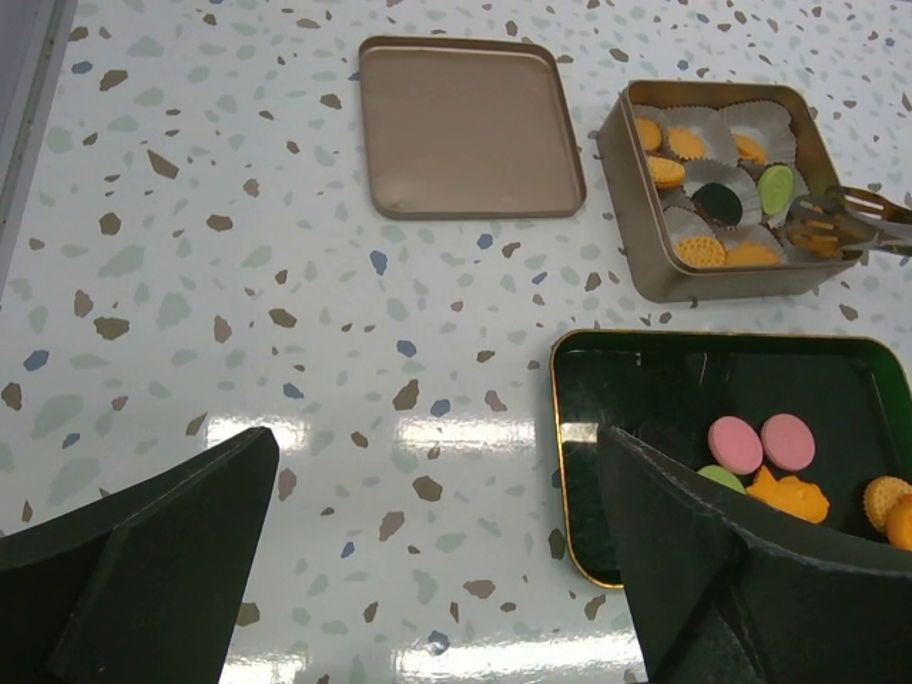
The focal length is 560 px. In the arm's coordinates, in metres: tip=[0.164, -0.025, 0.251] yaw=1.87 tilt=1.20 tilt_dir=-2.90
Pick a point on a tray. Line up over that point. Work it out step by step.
Tray: pixel (470, 138)
Spot straight below the gripper: (389, 507)
Offset right in the image ≈ 0.055 m
Offset up in the image ≈ 0.312 m
Image right, in the arm's axes = (cos(yaw), sin(yaw)) = (cos(1.87), sin(1.87)) = (-0.295, 0.956)
Image up, in the arm's axes = (-sin(yaw), cos(yaw)) = (-0.956, -0.295)
Move = offset right × image right + offset up × image up = 0.055 × (-0.295, 0.956) + 0.312 × (-0.956, -0.295) = (-0.314, -0.039) m
Target = tip + move = (0.164, -0.025) + (-0.314, -0.039) = (-0.150, -0.064) m
Length of the move = √((-0.314)² + (-0.039)²) = 0.316 m
Lined up to begin with (within 0.02 m)? 0.316 ≥ 0.02, so no
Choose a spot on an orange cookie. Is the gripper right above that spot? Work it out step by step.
Orange cookie: pixel (795, 498)
Spot straight below the gripper: (389, 507)
Offset right in the image ≈ 0.297 m
Offset up in the image ≈ 0.009 m
Image right, in the arm's axes = (cos(yaw), sin(yaw)) = (cos(1.87), sin(1.87)) = (-0.295, 0.956)
Image up, in the arm's axes = (-sin(yaw), cos(yaw)) = (-0.956, -0.295)
Move = offset right × image right + offset up × image up = 0.297 × (-0.295, 0.956) + 0.009 × (-0.956, -0.295) = (-0.096, 0.281) m
Target = tip + move = (0.164, -0.025) + (-0.096, 0.281) = (0.068, 0.256) m
Length of the move = √((-0.096)² + 0.281²) = 0.297 m
Lined up (within 0.02 m)? 0.297 ≥ 0.02, so no
